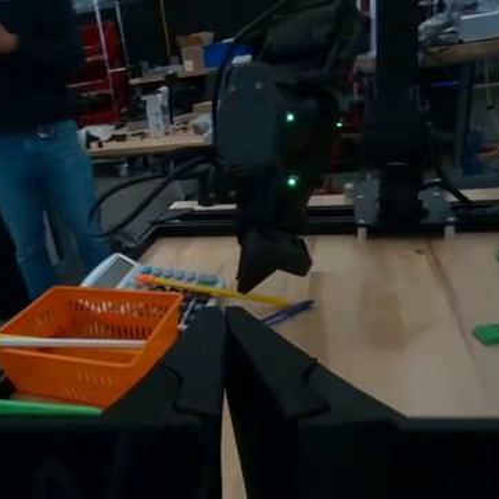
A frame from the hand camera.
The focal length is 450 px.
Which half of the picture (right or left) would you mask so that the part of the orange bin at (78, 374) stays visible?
Right
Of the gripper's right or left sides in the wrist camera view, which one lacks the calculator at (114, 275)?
Right
